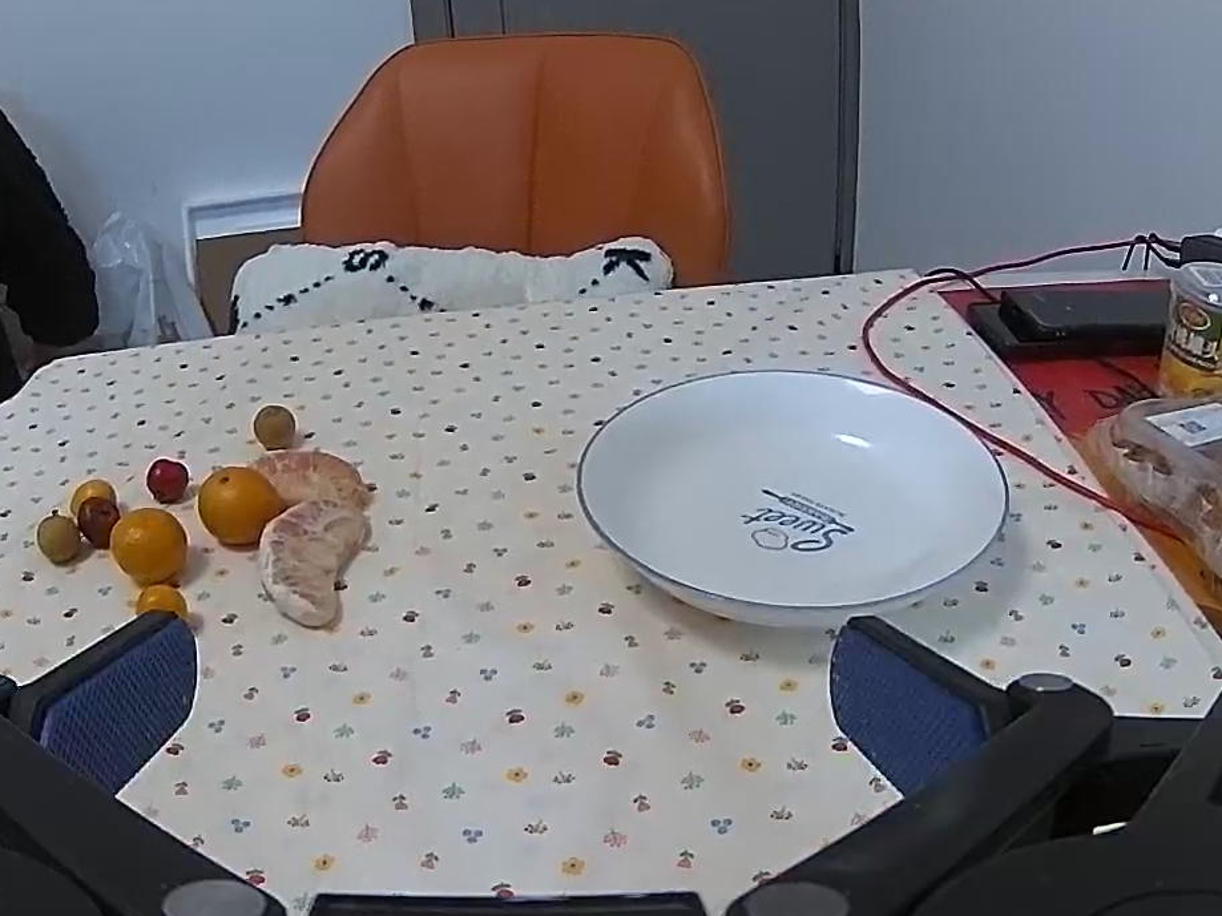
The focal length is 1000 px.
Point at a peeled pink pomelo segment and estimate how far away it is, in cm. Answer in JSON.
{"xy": [314, 540], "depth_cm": 48.6}
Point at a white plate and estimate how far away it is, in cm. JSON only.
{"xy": [779, 499], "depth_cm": 49.8}
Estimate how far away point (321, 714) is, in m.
0.396
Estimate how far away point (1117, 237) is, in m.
1.097
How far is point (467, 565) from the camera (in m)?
0.480
